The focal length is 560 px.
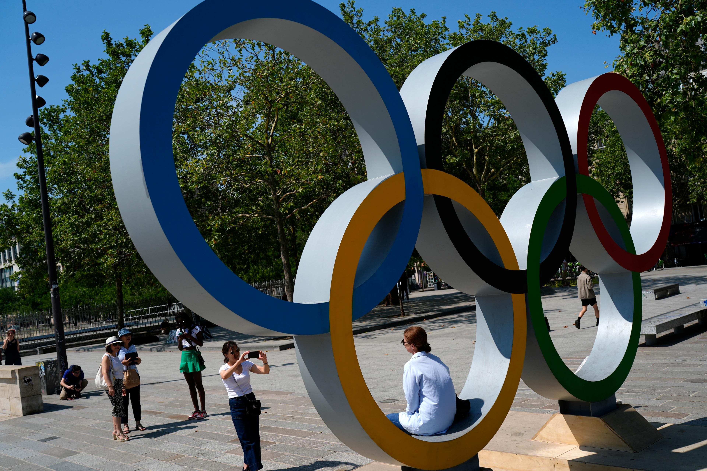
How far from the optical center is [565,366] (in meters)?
5.58

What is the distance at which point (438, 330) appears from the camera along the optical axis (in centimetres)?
1856

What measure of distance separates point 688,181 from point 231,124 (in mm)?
34401

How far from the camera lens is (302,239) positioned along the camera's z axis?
35.8 meters

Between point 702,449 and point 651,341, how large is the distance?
7068mm

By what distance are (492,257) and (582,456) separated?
2.23 meters

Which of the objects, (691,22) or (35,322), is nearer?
(691,22)

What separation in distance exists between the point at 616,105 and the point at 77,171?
2395 centimetres

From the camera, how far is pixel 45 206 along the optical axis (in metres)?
14.5

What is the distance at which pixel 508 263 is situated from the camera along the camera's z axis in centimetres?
524

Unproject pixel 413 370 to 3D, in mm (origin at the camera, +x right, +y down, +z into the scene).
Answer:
(480, 1078, 4441)

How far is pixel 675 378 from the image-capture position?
8672mm

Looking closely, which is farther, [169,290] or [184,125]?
[184,125]

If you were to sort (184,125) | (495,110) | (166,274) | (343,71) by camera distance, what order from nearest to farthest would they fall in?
(166,274)
(343,71)
(184,125)
(495,110)

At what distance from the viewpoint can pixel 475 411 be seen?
15.9 feet

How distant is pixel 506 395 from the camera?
5.01 m

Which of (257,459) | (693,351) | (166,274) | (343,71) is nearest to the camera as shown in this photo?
(166,274)

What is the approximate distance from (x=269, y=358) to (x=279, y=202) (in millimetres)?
6582

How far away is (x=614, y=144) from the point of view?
37.7 metres

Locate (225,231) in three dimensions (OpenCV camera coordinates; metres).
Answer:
(-4.70, -0.13, 20.55)

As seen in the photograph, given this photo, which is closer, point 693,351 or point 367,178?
point 367,178

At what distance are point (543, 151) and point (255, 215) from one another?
15431mm

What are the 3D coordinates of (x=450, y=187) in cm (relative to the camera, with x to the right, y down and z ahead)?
(84, -42, 484)
